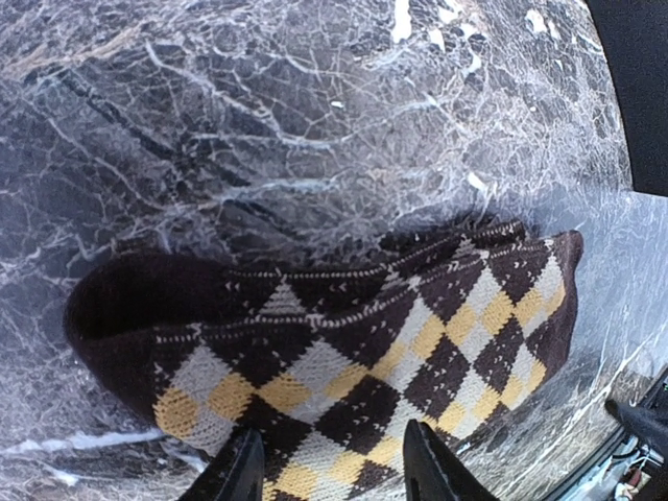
**Question:** Work out how far the spot at pixel (606, 302) is from the camera's viewpoint. A rough figure will do. Don't use digits.
**Answer:** Eighteen centimetres

**Question:** Work out how far the spot at pixel (371, 364) is from the camera's viewpoint. A rough figure will do. Don't use digits.
**Answer:** Nine centimetres

**Question:** Work out how far the spot at pixel (601, 164) is from the camera's viewpoint. A rough figure will do. Don't use digits.
**Answer:** Fifteen centimetres

**Question:** Work out how far the spot at pixel (283, 242) is from the camera's viewpoint. A rough figure will do. Don't use digits.
**Answer:** Nine centimetres

**Question:** Work out how far the spot at pixel (14, 195) is from the camera's viewpoint. A rough figure will do. Don't use digits.
**Answer:** Six centimetres

**Question:** Work out how far the spot at pixel (499, 87) is from the camera's viewpoint. A rough figure will do. Don't use digits.
**Answer:** Eleven centimetres

